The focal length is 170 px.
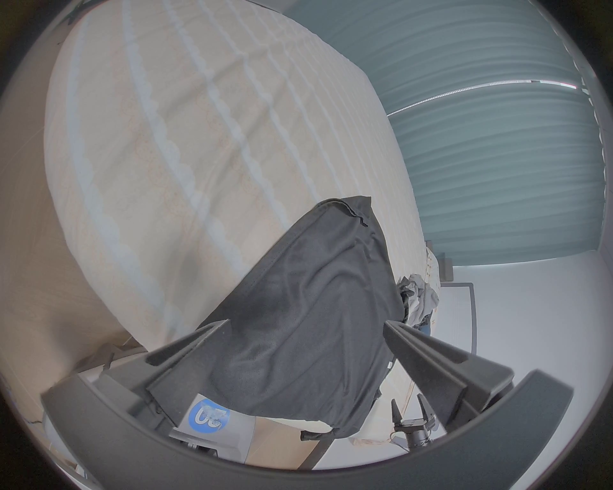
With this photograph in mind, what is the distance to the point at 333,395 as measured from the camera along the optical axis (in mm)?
227

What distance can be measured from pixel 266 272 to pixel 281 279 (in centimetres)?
2.0

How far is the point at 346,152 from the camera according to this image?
12.84 inches

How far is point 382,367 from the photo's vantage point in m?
0.394

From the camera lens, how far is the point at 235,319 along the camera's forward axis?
0.445 feet

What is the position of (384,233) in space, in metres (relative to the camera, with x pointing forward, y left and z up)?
(0.441, -0.225, 0.031)

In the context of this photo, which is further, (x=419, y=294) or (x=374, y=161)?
(x=419, y=294)

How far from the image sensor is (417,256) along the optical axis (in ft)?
2.830

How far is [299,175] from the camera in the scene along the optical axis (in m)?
0.218

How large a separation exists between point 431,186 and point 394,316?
1397mm

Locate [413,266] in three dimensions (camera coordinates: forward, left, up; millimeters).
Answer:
(755, -557, -113)

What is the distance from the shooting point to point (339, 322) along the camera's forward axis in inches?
9.95

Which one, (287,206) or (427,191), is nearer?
(287,206)

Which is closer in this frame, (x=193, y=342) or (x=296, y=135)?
(x=193, y=342)

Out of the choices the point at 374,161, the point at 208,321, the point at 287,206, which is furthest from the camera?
the point at 374,161

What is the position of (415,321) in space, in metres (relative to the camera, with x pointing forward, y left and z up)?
(0.573, -0.459, -0.322)

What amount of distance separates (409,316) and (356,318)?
47.3 centimetres

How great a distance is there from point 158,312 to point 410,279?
803 millimetres

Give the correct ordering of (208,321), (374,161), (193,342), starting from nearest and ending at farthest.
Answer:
(193,342) → (208,321) → (374,161)

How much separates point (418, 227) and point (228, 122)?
4.146 ft

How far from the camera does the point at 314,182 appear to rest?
24.0cm

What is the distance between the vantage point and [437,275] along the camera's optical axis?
114.4cm

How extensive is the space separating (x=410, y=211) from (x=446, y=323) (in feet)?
3.472
